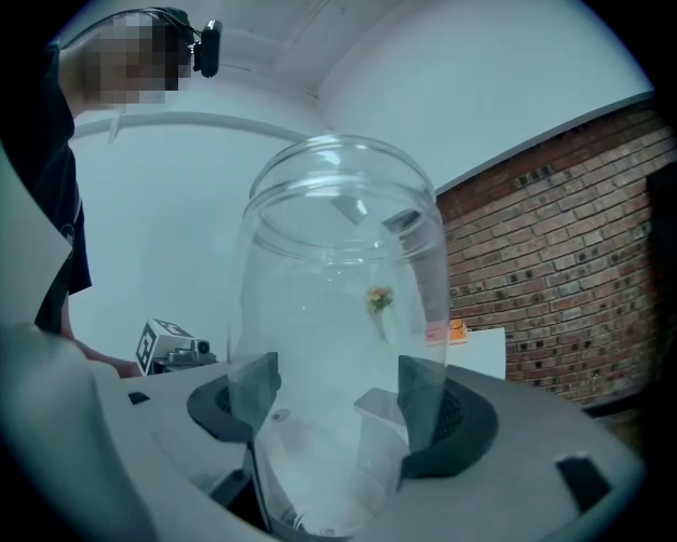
The range from the camera to the surface at (458,221) is 0.708 meters.
The camera sees the surface at (205,200) at a depth of 0.532 meters.
The z-distance from the camera to the surface at (418,152) is 0.680 meters.
Weighing the surface at (394,129) against the surface at (199,202) for camera distance, the nearer is the surface at (199,202).
Taking the surface at (469,365) as the reference, the surface at (243,171) is farther away by 0.292 meters.
Straight-line distance, the surface at (199,202) to the surface at (418,152): 1.044 meters.
In the real scene, the surface at (205,200) and the surface at (469,365) are separated by 1.109 meters, point to point.
